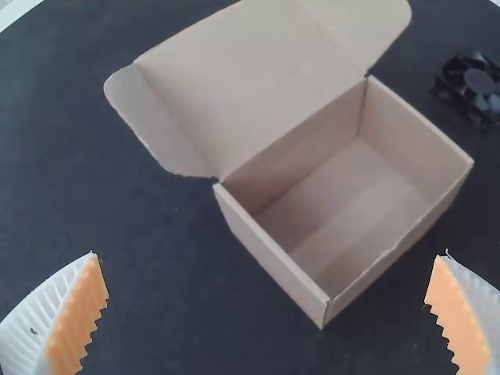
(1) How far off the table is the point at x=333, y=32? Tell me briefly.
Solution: Measured up from the table, the point at x=333, y=32 is at 11.4 cm.
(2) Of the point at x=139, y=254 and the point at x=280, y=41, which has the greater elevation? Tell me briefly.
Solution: The one that's higher is the point at x=280, y=41.
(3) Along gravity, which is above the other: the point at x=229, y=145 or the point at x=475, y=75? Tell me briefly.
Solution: Of the point at x=229, y=145 and the point at x=475, y=75, the point at x=229, y=145 is higher.
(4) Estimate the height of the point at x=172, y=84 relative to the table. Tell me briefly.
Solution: Measured up from the table, the point at x=172, y=84 is at 12.7 cm.
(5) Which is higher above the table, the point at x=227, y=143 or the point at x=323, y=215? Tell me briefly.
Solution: The one that's higher is the point at x=227, y=143.
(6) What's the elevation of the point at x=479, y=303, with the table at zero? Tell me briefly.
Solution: Measured up from the table, the point at x=479, y=303 is at 26.4 cm.
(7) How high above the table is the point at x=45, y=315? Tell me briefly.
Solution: Relative to the table, the height of the point at x=45, y=315 is 27.6 cm.
